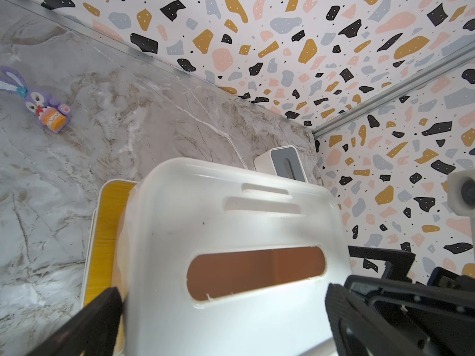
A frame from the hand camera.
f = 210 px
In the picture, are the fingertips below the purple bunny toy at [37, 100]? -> yes
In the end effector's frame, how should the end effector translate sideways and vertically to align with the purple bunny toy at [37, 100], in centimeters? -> left: 27.4 cm; up: 5.1 cm
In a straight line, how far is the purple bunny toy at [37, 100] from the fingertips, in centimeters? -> 37.7 cm
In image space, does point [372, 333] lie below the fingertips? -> yes
